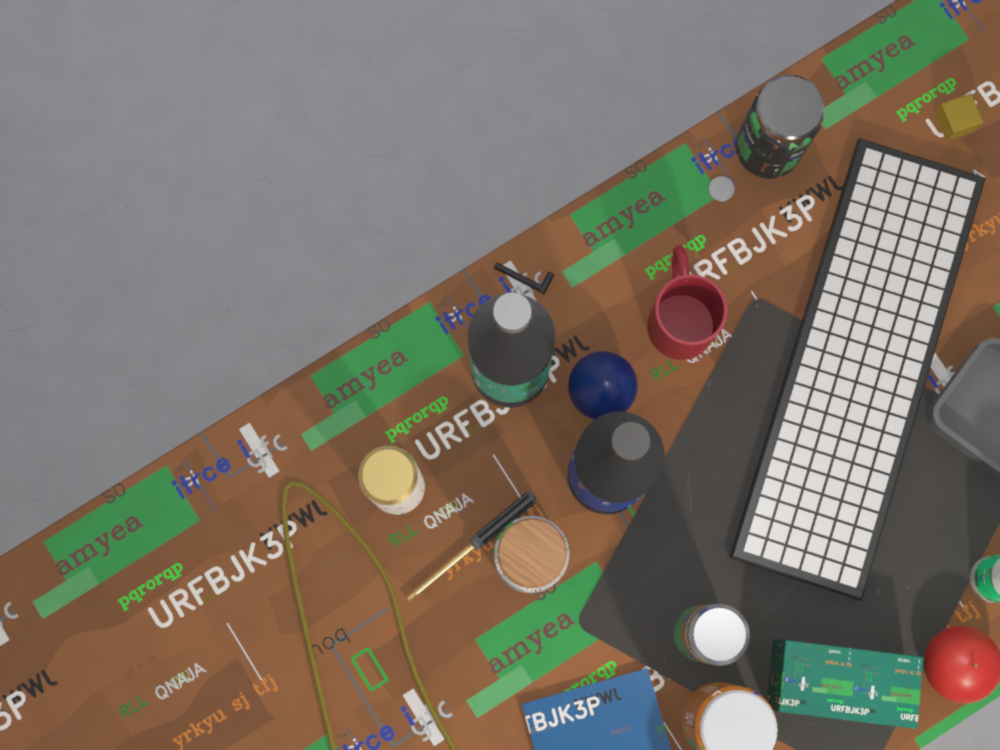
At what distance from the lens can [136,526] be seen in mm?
1573

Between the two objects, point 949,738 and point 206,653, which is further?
point 949,738

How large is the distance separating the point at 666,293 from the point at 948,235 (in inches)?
11.29

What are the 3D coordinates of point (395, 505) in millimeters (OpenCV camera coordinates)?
(-93, 116, 1455)

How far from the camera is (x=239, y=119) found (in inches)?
89.24

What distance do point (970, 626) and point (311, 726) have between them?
0.63 m

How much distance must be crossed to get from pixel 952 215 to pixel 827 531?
33.5cm

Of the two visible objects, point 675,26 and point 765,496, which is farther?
point 675,26

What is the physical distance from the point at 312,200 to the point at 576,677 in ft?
3.07

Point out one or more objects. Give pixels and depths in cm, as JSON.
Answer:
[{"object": "mug", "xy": [686, 312], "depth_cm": 160.0}, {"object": "hex key", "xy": [525, 279], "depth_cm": 160.2}]

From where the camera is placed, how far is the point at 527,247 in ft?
5.29

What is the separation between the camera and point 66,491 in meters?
2.19

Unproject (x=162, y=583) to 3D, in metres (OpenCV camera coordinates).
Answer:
(-0.323, 0.199, 1.564)

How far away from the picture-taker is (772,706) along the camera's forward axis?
150.8 cm

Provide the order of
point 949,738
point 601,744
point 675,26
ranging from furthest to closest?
point 675,26 > point 949,738 > point 601,744

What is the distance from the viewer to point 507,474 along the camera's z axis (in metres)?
1.58

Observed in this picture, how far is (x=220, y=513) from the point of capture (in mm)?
1574

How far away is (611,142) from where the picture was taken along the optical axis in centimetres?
226.1
